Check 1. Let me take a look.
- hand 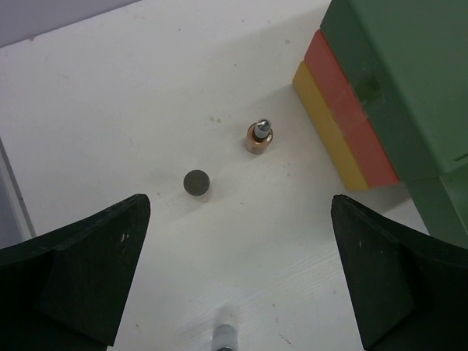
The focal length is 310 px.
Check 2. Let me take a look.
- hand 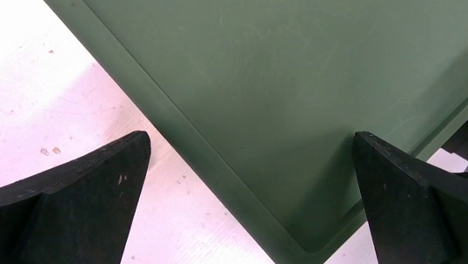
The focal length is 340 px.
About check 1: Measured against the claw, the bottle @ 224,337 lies left.
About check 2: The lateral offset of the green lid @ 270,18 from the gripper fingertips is 0.9 cm to the right.
